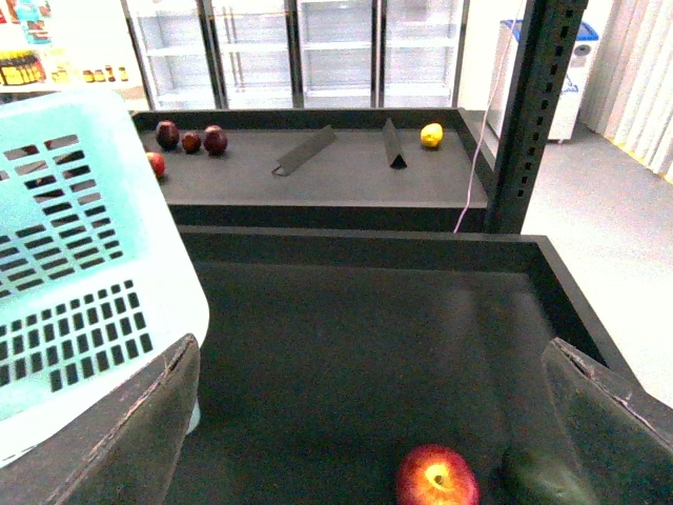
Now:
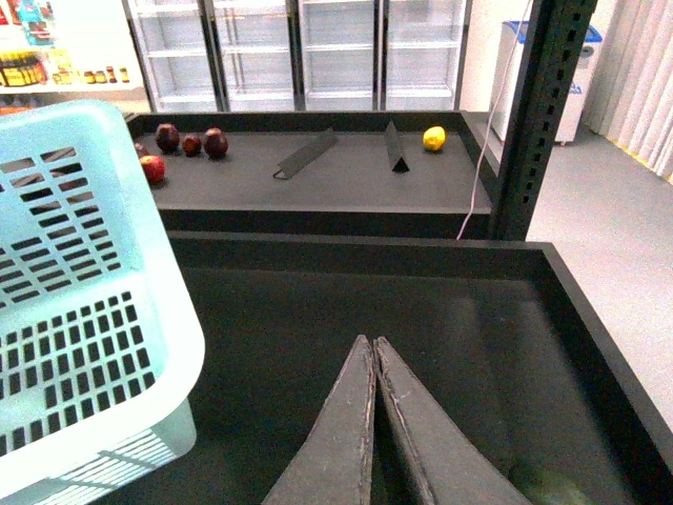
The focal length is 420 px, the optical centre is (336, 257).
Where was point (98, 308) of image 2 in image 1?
[101, 296]
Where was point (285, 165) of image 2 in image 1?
[284, 161]
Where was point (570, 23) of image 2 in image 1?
[563, 19]
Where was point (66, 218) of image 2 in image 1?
[70, 206]
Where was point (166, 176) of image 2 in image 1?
[166, 172]
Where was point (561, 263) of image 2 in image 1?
[555, 255]
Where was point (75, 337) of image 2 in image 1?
[79, 323]
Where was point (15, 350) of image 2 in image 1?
[19, 337]
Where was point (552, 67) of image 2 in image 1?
[545, 63]
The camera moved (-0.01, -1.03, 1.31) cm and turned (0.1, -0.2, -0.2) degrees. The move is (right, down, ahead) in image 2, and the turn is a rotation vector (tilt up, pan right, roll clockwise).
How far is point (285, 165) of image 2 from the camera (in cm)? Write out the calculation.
Match in image 1: (284, 161)
Lens distortion: small
With the camera's turn undone = (284, 161) rotated by (-0.1, 0.2, 0.2) degrees = (286, 162)
Shift in y = 162 - 165 = -3 px, too small to triangulate
Depth ~ 116.7 cm
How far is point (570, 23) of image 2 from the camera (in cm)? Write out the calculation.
Match in image 1: (563, 19)
Lens distortion: small
With the camera's turn undone = (563, 19) rotated by (-0.1, 0.2, 0.2) degrees = (566, 20)
Shift in x = 566 - 570 = -4 px, too small to triangulate
Depth ~ 54.9 cm
